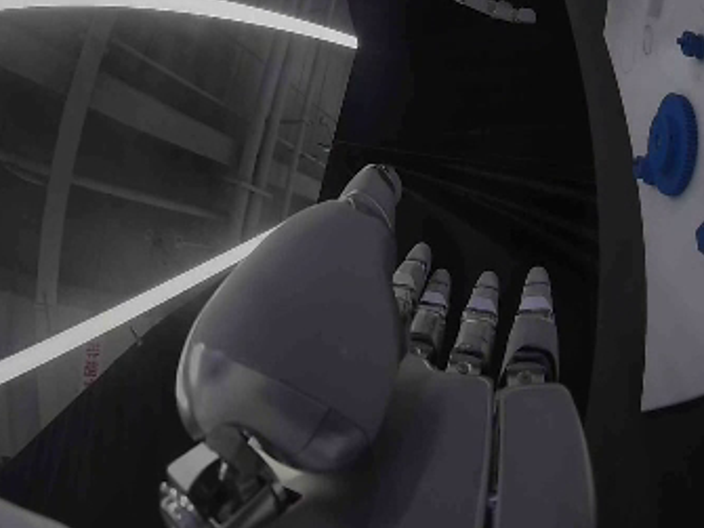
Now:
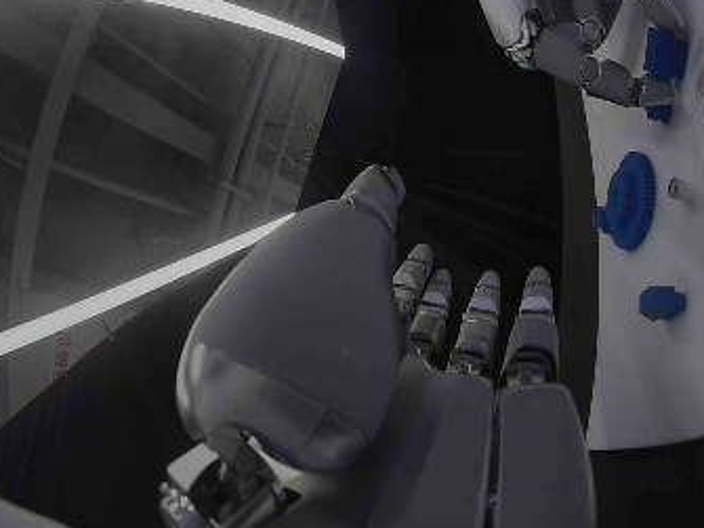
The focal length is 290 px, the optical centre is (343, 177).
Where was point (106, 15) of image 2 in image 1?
[117, 28]
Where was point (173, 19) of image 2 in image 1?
[183, 26]
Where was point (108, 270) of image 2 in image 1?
[132, 279]
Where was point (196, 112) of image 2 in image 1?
[212, 116]
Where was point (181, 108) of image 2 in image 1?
[197, 113]
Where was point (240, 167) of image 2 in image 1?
[259, 166]
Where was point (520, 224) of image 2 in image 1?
[545, 199]
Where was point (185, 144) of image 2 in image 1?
[203, 147]
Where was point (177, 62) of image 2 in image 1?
[190, 67]
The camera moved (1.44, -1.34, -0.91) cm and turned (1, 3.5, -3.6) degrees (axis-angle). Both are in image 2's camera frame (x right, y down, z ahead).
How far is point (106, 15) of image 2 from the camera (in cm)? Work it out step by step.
Same point in image 1: (117, 28)
Lens distortion: too large to triangulate
Estimated depth ≈ 147.1 cm
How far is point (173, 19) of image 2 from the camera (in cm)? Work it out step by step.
Same point in image 1: (183, 26)
Lens distortion: too large to triangulate
Estimated depth ≈ 191.0 cm
